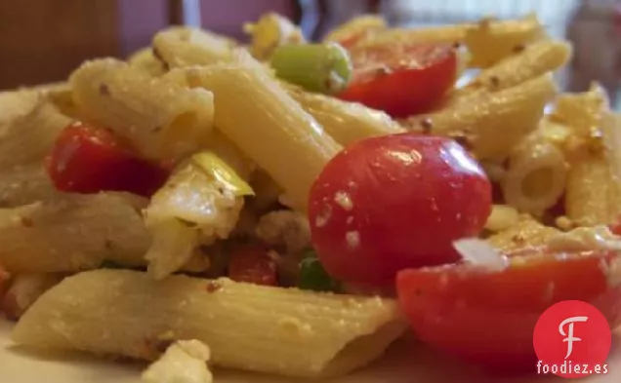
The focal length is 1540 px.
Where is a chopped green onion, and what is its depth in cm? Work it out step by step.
Location: (313, 66)
Edge pixels: (271, 59), (351, 72)
Apparent size = sqrt((351 - 271)^2 + (72 - 59)^2) = 81 px
True size: about 1.3 cm
Depth = focal length * true size / apparent size = 1540 * 1.3 / 81 = 24.7 cm
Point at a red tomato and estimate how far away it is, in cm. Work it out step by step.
Location: (394, 206)
Edge pixels: (312, 237), (484, 174)
Apparent size = sqrt((484 - 312)^2 + (237 - 174)^2) = 183 px
True size: about 2.3 cm
Depth = focal length * true size / apparent size = 1540 * 2.3 / 183 = 19.4 cm
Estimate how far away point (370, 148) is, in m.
0.199
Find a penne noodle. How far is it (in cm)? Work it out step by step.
Location: (212, 323)
Edge pixels: (27, 311), (402, 331)
Apparent size = sqrt((402 - 27)^2 + (331 - 311)^2) = 376 px
True size: about 4.8 cm
Depth = focal length * true size / apparent size = 1540 * 4.8 / 376 = 19.7 cm
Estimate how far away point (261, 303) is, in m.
0.199
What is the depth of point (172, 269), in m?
0.200
